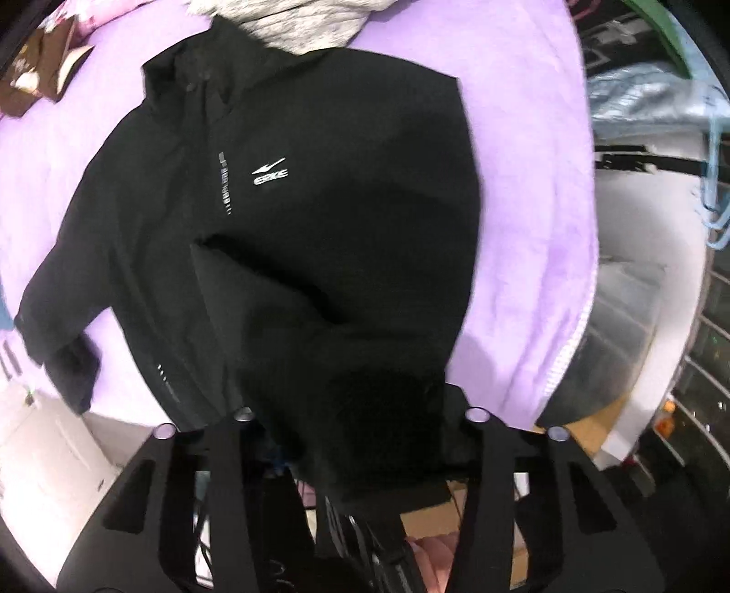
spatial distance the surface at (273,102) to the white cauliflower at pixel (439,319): Not visible.
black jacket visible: 1.
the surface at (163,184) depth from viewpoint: 32.3 cm.
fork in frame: 0.
